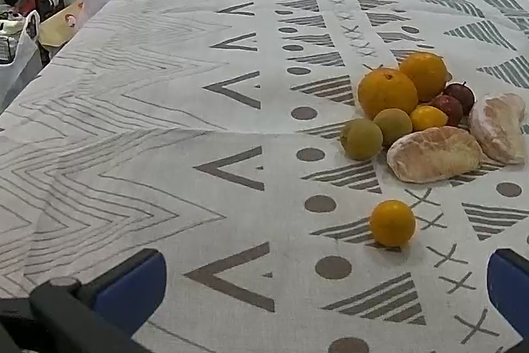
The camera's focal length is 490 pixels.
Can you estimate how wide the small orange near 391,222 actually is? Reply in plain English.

Around 0.026 m, I'd say.

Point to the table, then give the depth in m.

137,119, 0.328 m

